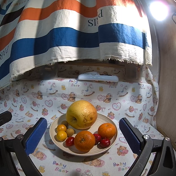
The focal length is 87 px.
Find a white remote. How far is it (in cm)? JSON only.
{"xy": [98, 78], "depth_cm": 28.2}
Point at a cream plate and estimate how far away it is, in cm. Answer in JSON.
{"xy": [55, 133], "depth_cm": 21.8}
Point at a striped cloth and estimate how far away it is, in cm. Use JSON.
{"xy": [55, 40], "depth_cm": 20.7}
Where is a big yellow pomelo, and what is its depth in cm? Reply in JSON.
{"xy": [81, 114], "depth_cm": 21.8}
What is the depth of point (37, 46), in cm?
23.4
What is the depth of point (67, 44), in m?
0.22
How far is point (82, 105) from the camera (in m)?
0.23
